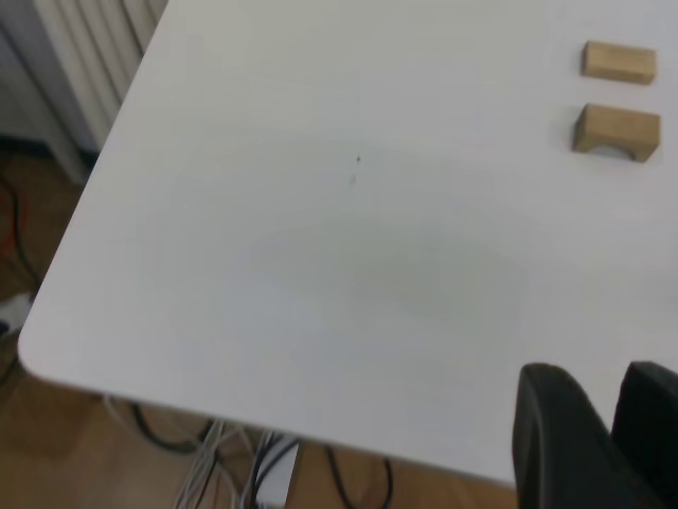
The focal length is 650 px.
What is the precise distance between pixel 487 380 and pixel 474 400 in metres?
0.018

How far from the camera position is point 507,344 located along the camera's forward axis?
0.485m

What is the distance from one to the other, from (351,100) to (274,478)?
917 mm

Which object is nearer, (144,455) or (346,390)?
(346,390)

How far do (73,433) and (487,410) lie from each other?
3.730 ft

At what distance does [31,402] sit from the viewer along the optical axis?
1382 millimetres

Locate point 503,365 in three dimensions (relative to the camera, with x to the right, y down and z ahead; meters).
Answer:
(0.116, 0.076, 0.478)

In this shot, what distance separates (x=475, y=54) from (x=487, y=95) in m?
0.048

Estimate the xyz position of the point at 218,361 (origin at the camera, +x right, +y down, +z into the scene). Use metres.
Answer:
(-0.095, 0.073, 0.483)

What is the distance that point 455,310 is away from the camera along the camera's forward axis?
0.496 meters

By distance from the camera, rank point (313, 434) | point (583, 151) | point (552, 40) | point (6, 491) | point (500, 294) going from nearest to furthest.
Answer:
point (313, 434), point (500, 294), point (583, 151), point (552, 40), point (6, 491)

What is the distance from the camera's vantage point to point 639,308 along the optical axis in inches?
19.51

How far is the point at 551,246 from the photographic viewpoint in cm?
51.8

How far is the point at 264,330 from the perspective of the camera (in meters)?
0.493

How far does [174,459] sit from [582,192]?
41.70 inches

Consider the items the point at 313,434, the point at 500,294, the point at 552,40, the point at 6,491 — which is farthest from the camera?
the point at 6,491

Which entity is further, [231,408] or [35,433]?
[35,433]

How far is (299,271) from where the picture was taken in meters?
0.513

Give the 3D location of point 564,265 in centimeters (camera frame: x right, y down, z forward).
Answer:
(17.1, 0.2, 51.1)

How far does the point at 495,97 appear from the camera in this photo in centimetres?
58.1

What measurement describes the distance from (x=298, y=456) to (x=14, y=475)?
0.571 meters

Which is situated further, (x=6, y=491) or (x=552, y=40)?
(x=6, y=491)

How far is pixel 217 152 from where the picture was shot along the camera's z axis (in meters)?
0.562
